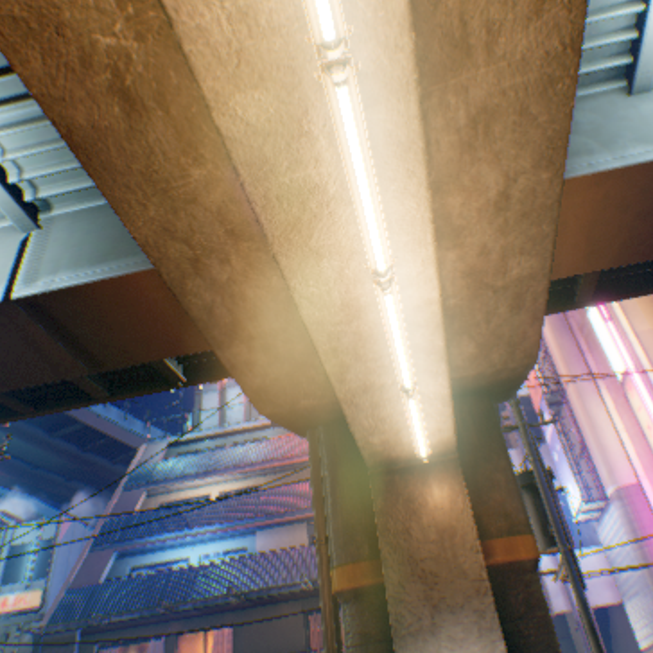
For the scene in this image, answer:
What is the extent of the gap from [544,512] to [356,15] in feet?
39.7

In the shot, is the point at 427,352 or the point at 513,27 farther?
the point at 427,352

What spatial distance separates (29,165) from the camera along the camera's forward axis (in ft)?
25.8

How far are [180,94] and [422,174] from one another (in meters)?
2.09

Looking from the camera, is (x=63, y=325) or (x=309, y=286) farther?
(x=63, y=325)

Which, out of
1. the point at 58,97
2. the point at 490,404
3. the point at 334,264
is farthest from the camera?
the point at 490,404

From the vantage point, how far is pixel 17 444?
45545 mm

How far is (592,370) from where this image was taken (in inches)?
932

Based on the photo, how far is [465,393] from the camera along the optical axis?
34.5ft

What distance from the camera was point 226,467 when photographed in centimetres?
2901

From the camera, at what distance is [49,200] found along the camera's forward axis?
8.41 meters

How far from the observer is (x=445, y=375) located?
299 inches

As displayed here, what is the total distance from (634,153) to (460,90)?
11.2 ft

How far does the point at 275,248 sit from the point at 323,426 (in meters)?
6.39

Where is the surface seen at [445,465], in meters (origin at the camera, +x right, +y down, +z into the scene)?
(1.98, 2.22, 9.80)

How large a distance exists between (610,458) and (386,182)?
21.2 metres

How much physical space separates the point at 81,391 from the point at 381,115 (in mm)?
11419

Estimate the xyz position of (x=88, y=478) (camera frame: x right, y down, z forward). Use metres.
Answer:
(-20.50, 12.69, 52.31)

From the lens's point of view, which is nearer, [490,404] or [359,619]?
[359,619]

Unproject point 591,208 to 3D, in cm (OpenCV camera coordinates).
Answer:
(348, -157, 732)

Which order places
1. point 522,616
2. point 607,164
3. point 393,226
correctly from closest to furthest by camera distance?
point 393,226
point 607,164
point 522,616

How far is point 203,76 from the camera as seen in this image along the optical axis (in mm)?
3708

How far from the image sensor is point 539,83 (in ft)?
15.4
